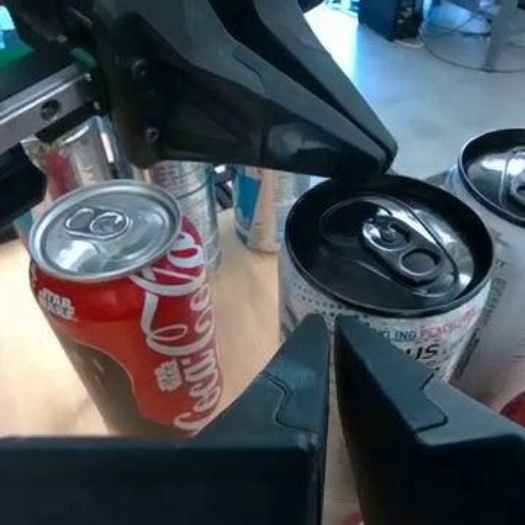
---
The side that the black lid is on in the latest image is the right.
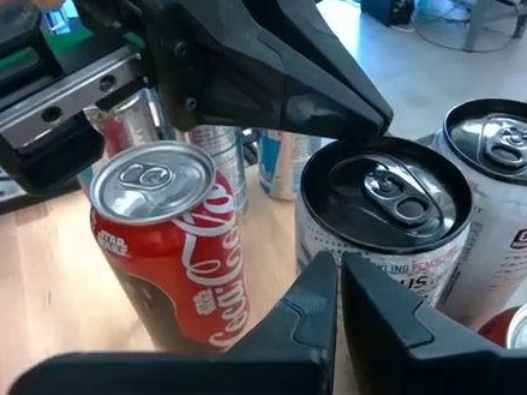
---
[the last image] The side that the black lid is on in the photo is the right.
